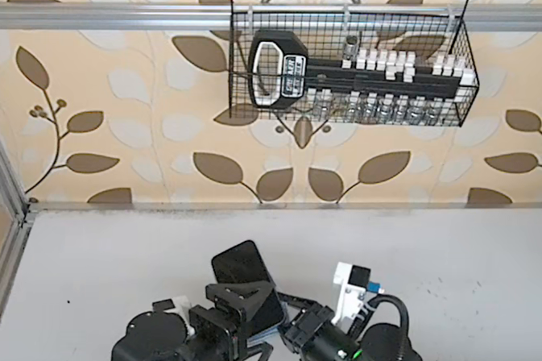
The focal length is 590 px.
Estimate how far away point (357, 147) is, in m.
1.142
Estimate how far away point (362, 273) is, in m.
0.786
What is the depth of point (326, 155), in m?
1.163
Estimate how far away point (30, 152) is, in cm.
116.5
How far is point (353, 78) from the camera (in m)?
0.844
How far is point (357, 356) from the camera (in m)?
0.659
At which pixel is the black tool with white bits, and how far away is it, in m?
(369, 82), 0.839 m
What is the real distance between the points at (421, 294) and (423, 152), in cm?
28.4
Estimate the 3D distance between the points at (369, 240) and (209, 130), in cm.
38.6
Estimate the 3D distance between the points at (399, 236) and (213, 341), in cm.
65.3
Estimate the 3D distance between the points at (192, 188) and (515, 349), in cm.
69.2
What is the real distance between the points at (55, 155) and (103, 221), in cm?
15.8
